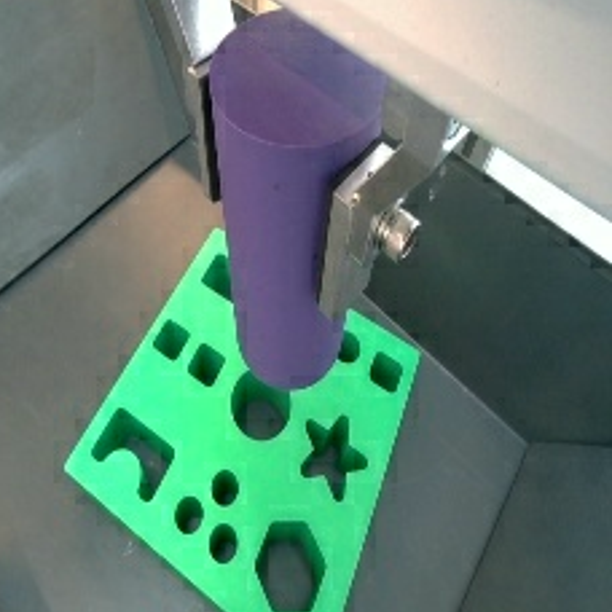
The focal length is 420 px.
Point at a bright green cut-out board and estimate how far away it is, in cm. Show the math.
Location: (183, 393)
Edge pixels: (126, 369), (372, 517)
Size in pixels = √((372 − 126)² + (517 − 369)²) = 287 px
Physical size ≈ 22.9 cm
Distance = focal length × physical size / size in pixels = 420 × 22.9 / 287 = 33.5 cm
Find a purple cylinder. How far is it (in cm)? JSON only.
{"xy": [293, 108], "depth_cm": 11.6}
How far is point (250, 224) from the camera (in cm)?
13.3
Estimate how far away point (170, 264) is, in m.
0.489
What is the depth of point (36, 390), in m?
0.417
